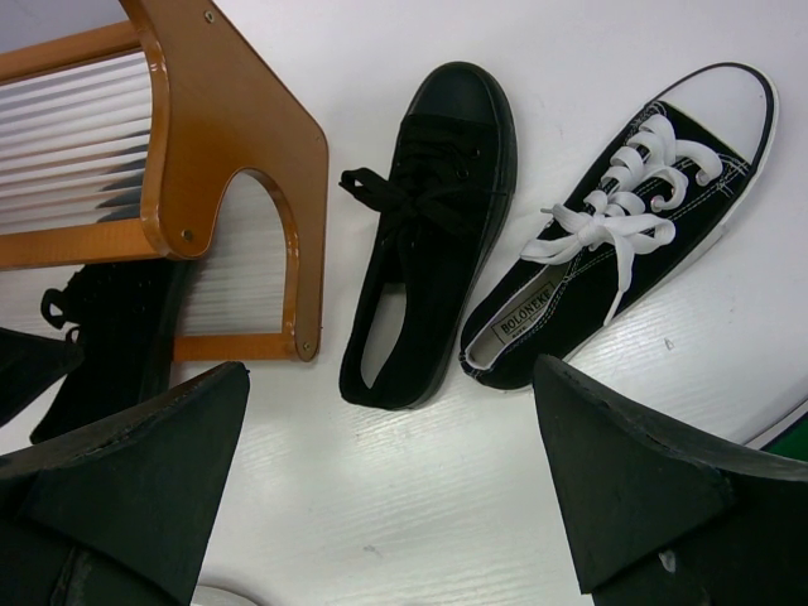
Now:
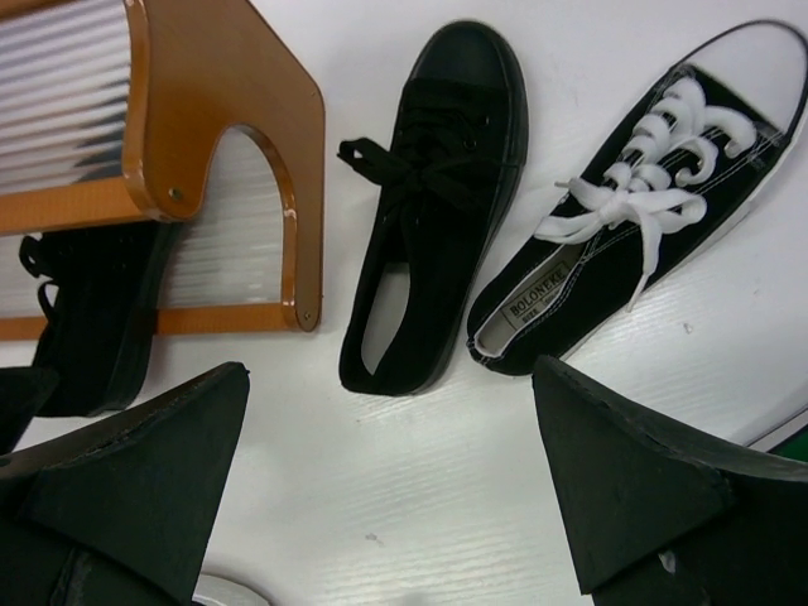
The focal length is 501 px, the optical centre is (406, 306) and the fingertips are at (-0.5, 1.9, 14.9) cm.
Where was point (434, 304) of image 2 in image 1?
[429, 322]
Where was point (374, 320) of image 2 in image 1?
[373, 336]
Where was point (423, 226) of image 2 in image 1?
[418, 249]
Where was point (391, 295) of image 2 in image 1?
[389, 314]
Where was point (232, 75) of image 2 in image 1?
[243, 124]
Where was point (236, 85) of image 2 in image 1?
[246, 133]
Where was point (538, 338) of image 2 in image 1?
[527, 353]
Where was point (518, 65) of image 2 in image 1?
[507, 102]
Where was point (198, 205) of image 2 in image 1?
[208, 244]
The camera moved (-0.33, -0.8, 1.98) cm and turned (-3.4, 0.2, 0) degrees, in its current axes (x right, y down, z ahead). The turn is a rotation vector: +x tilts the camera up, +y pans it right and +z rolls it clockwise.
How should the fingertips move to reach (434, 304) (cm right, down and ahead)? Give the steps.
In image 1: (429, 322)
Lens distortion: small
Corrected for the turn = (429, 322) rotated by (3.4, -0.2, 0) degrees = (427, 292)
Disparity in y = 292 - 304 = -12 px
Pixels from centre = 292 - 306 = -14 px
Depth = (focal length × move down - pixels from centre × move ahead) / disparity = (501 × (-0.8) - (-14) × 1.98) / (-12) = (-400.8 - (-27.72)) / (-12) = -373.08 / (-12) = 31.1 cm
Right of the camera = (x - centre x) × depth / focal length = (434 - 406) × 31.1 / 501 = 1.7 cm
Down from the camera = (y - centre y) × depth / focal length = (304 - 306) × 31.1 / 501 = -0.1 cm
From the fingertips = (right, down, depth) - fingertips = (1.7, -0.1, 31.1) - (-0.5, 1.9, 14.9) = (2.2, -2.0, 16.2) cm
Between the fingers? no
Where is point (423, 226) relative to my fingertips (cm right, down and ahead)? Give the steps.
In image 1: (418, 249)
Lens distortion: small
Corrected for the turn = (418, 249) rotated by (3.4, -0.2, 0) degrees = (416, 219)
Disparity in x = 416 - 423 = -7 px, too small to triangulate
Depth by eye ≈ 28.9 cm
Right of the camera = (x - centre x) × depth / focal length = (423 - 406) × 28.9 / 501 = 1.0 cm
Down from the camera = (y - centre y) × depth / focal length = (226 - 306) × 28.9 / 501 = -4.6 cm
From the fingertips = (right, down, depth) - fingertips = (1.0, -4.6, 28.9) - (-0.5, 1.9, 14.9) = (1.5, -6.5, 14.0) cm
Between the fingers? no
